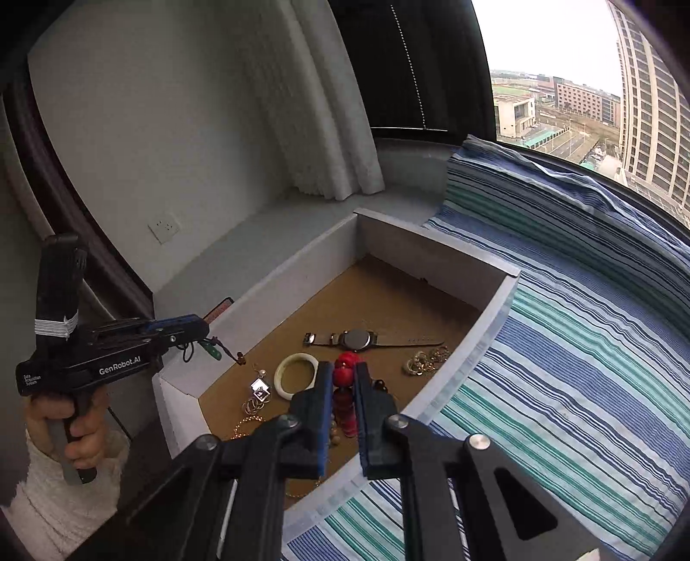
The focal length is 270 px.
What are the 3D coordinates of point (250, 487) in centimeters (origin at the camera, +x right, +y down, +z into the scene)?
(-2.2, 4.5, 4.8)

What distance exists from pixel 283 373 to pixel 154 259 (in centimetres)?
66.4

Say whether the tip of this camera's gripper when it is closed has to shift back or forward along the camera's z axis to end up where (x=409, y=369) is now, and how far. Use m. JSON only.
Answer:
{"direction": "forward", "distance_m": 0.210}

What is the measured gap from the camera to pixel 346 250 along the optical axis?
0.488m

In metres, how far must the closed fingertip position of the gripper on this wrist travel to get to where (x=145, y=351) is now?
0.132

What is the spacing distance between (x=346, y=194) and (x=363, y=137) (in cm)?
17.9

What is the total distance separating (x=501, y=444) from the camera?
0.782 ft

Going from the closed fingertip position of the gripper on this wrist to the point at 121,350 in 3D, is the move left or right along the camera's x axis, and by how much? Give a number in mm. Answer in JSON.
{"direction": "left", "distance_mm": 140}

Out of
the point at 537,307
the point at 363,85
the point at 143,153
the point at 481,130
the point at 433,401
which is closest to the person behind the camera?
the point at 433,401

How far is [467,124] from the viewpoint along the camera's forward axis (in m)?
0.500

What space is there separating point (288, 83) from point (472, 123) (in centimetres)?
47.5

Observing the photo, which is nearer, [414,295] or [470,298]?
[470,298]

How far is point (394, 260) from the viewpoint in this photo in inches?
18.65

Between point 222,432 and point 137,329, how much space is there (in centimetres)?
24.1

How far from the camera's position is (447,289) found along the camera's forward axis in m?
0.403

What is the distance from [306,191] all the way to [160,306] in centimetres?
59.9

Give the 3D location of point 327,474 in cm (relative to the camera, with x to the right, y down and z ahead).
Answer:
(-1.8, 21.9, 27.6)

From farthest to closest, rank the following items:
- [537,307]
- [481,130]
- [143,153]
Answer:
[143,153] → [481,130] → [537,307]

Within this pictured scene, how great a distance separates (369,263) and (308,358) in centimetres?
22.5

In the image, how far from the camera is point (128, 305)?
60.5 centimetres

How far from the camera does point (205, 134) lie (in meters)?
0.636

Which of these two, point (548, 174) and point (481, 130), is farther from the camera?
point (481, 130)

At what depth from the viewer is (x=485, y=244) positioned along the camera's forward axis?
0.457 metres

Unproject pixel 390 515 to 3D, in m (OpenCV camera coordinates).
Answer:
(0.056, 0.249, 0.224)

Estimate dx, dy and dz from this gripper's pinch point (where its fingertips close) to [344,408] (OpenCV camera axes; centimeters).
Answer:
(0.0, 1.2, -2.0)

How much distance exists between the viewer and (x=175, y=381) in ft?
1.181
